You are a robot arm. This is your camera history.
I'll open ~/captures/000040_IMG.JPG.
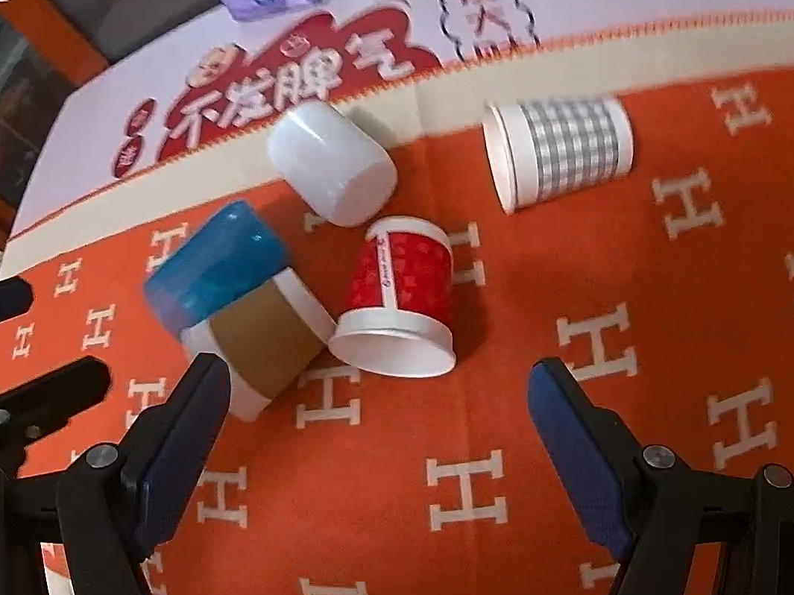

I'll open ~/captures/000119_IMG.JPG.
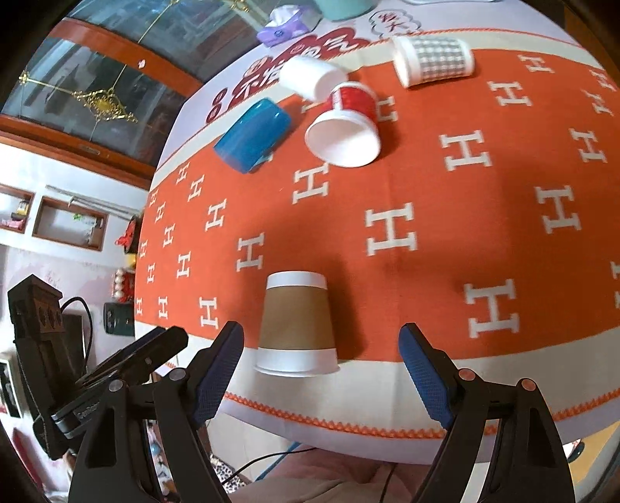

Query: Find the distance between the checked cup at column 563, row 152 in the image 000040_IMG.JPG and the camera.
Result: 9.9 inches
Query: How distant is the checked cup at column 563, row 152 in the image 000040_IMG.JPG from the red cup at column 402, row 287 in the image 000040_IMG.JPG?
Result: 4.9 inches
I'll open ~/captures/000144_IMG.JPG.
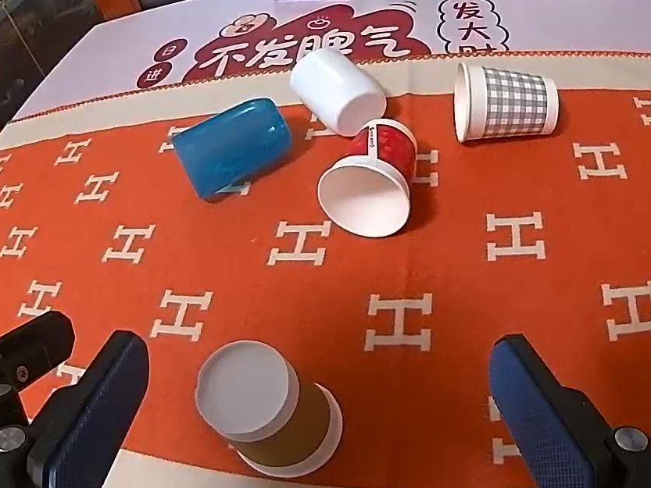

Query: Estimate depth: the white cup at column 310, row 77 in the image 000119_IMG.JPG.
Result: 9.2 inches
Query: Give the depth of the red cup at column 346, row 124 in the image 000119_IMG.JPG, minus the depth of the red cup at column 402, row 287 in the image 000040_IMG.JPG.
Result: -2.0 inches
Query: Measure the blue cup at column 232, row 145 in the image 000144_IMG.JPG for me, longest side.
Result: 4.1 inches
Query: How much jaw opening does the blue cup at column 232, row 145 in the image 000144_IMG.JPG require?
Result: 2.7 inches
